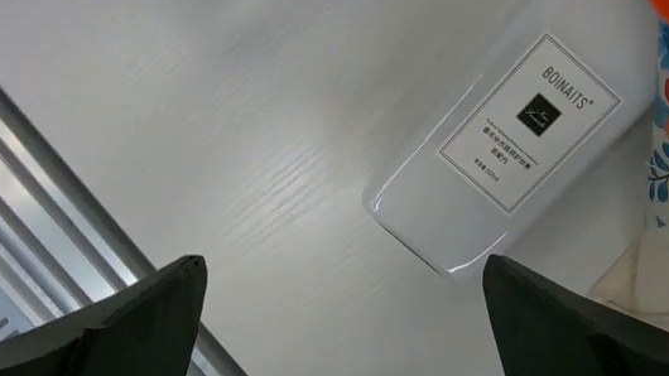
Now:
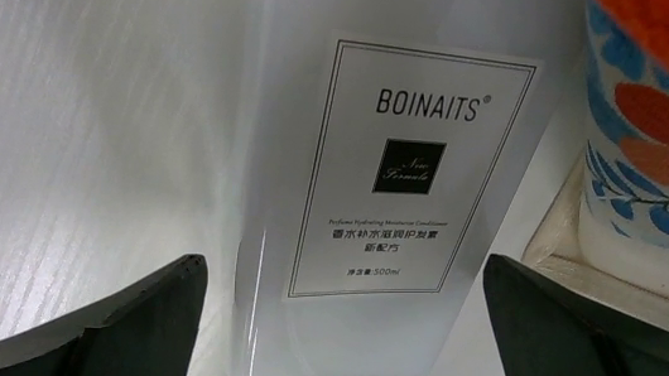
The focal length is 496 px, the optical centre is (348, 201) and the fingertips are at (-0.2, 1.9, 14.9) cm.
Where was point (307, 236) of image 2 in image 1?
[472, 121]
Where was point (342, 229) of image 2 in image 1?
[490, 128]
